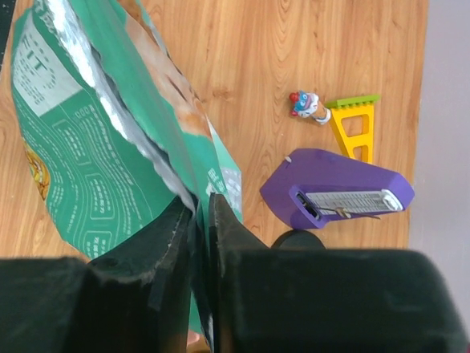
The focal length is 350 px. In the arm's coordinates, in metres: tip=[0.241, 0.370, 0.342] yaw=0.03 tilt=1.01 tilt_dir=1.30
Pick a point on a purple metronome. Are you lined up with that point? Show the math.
Purple metronome: pixel (325, 188)
Spot straight below the gripper: (105, 188)
Offset right in the image ≈ 0.255 m
Offset up in the image ≈ -0.001 m
Image right, in the arm's axes = (cos(yaw), sin(yaw)) = (cos(0.03), sin(0.03)) = (1.000, 0.030)
Image up, in the arm's axes = (-sin(yaw), cos(yaw)) = (-0.030, 1.000)
Move = offset right × image right + offset up × image up = 0.255 × (1.000, 0.030) + (-0.001) × (-0.030, 1.000) = (0.255, 0.007) m
New position = tip + move = (0.241, 0.370) + (0.255, 0.007) = (0.496, 0.377) m
Length of the move = √(0.255² + 0.007²) = 0.255 m
Lined up (within 0.02 m)? 0.255 ≥ 0.02, so no
